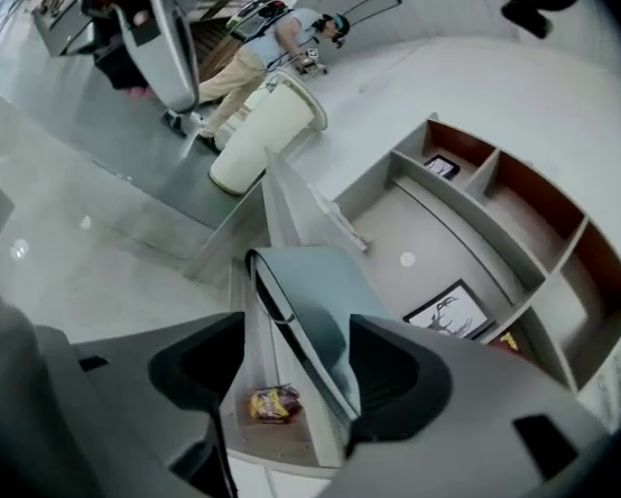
The actual distance between the surface at column 387, row 140 and the surface at column 398, row 167 is close to thirty centimetres.
The Euclidean distance from the surface at column 419, row 249 to the surface at column 415, row 331 measures fifty-five centimetres.
Looking at the surface at column 419, row 249 and the surface at column 398, row 167, the one further back is the surface at column 398, row 167.
From the lens, the surface at column 156, row 312 is about fifty-one centimetres away.
In camera coordinates, the surface at column 351, row 160 has a depth of eighty-nine centimetres.
Along the camera's viewing axis, the surface at column 387, row 140 is seventy-seven centimetres out.
The surface at column 335, row 147 is at a depth of one hundred four centimetres.
